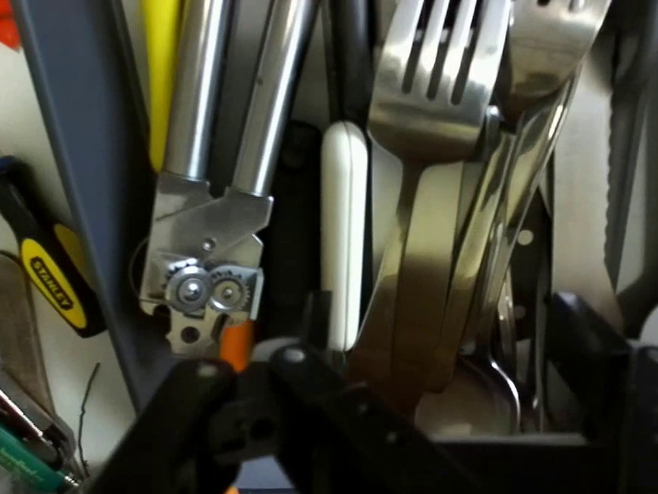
* **the white-handled knife tip-to-tip length:** 109 mm
* **Euclidean the white-handled knife @ x=345, y=224–the can opener @ x=207, y=224:** 59 mm
* **camera range to the can opener:** 228 mm
